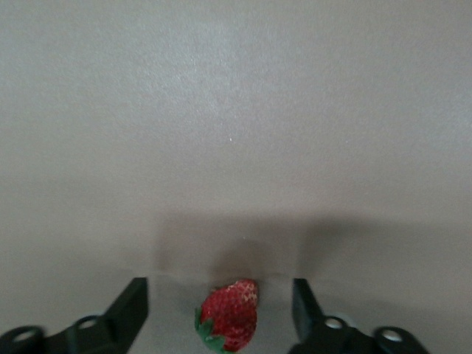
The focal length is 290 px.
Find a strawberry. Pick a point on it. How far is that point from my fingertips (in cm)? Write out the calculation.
Where the fingertips would meet: at (220, 288), depth ≈ 16.4 cm
Strawberry: at (226, 316), depth ≈ 13.5 cm
Ahead = object depth - fingertip depth = 13.5 - 16.4 = -2.9 cm
Right of the fingertips ≈ 0.5 cm
Down from the fingertips ≈ 0.2 cm
Straight-line distance = √(ahead² + right² + down²) = √((-2.9)² + 0.5² + 0.2²) = 2.9 cm
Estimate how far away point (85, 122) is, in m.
0.16
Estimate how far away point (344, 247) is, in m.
0.15
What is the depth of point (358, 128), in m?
0.14
